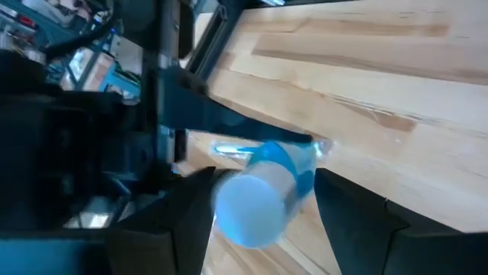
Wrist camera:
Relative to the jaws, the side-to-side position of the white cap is 8 mm left.
